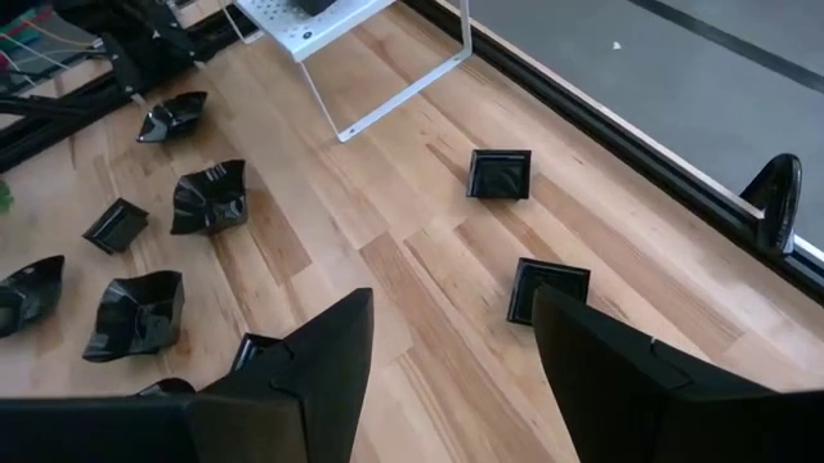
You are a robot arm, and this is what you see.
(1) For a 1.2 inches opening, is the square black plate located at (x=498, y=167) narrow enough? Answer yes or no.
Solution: no
